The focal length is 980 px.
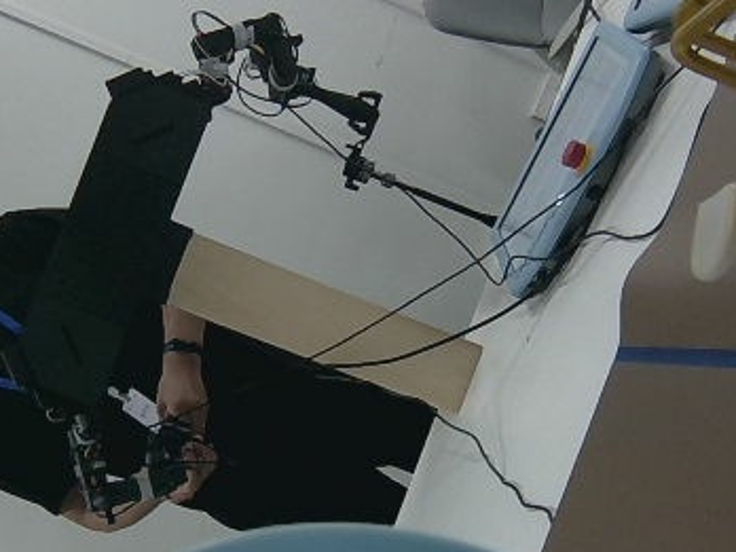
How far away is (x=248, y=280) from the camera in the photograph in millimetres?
1217

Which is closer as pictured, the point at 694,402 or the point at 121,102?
the point at 694,402

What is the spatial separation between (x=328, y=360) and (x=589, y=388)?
0.387 m

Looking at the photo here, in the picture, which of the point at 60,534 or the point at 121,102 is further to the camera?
the point at 60,534

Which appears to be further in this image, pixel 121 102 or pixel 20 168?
pixel 20 168

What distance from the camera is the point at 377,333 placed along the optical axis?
1.234 m

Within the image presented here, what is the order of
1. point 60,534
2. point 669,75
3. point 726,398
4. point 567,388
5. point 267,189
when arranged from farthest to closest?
point 267,189 > point 60,534 > point 669,75 > point 567,388 > point 726,398

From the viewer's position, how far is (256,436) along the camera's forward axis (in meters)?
1.608

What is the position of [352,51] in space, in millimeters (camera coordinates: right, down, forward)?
(-46, -588, 2654)

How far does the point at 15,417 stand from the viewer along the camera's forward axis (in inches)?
61.66

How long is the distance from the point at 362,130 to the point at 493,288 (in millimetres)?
357

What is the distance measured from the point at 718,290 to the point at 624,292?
3.94 inches

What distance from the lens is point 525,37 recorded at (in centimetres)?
213.9

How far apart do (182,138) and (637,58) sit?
523 mm

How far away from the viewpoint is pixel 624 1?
1.283 m

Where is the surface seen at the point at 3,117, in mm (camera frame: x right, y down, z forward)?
(-913, -400, 2423)

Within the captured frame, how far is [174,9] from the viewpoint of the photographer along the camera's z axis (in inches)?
100.41

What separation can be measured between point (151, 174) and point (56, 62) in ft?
4.717

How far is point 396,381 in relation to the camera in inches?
48.77

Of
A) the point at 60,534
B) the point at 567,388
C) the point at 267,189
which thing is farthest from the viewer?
the point at 267,189

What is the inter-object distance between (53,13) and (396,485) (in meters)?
1.541

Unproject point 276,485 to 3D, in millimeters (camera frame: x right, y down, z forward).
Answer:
(-153, 351, 1621)

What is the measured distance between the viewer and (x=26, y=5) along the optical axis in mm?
2458
